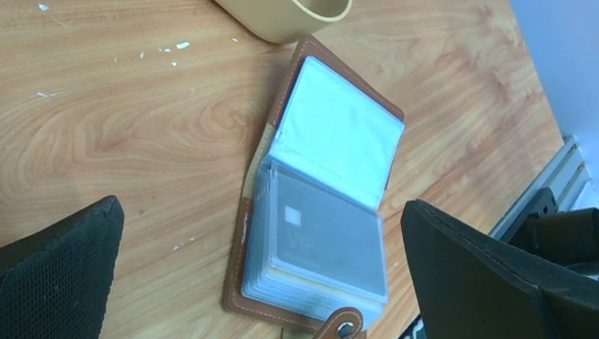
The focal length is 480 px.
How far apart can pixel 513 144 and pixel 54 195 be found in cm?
49.8

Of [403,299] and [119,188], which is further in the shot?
[403,299]

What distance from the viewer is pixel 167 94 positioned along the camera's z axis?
0.756 feet

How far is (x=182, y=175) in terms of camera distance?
22.6cm

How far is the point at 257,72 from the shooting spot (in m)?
0.28

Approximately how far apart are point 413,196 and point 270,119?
0.16 meters

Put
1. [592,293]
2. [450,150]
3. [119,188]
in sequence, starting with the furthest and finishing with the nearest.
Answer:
1. [450,150]
2. [119,188]
3. [592,293]

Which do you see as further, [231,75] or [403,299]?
[403,299]

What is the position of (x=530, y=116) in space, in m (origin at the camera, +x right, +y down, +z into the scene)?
(0.288, -0.066, 0.614)

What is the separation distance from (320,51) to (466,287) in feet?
0.63

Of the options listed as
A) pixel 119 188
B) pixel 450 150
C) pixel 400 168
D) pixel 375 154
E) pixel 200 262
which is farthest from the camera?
pixel 450 150

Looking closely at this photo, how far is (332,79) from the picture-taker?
0.904ft

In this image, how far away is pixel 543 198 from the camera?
54.9 centimetres

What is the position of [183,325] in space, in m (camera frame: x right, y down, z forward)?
(-0.052, 0.068, 0.210)

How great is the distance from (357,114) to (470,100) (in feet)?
0.82

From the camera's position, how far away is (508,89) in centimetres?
58.1

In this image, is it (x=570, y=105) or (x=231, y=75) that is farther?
(x=570, y=105)

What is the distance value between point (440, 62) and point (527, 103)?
0.22 meters

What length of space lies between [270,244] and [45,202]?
10.1cm

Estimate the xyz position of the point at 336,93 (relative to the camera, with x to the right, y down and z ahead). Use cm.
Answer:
(2.1, -4.4, 27.8)

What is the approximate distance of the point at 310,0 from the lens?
0.32 meters

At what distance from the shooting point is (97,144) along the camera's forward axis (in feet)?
0.65

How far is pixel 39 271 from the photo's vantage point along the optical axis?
92 millimetres
